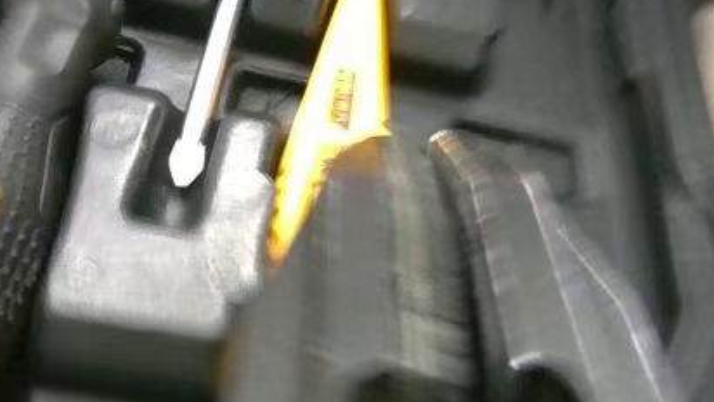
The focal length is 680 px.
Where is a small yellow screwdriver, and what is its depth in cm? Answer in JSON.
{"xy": [347, 99], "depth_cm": 10.4}
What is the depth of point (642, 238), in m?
0.113
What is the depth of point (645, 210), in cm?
11.7
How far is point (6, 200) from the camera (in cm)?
8.3
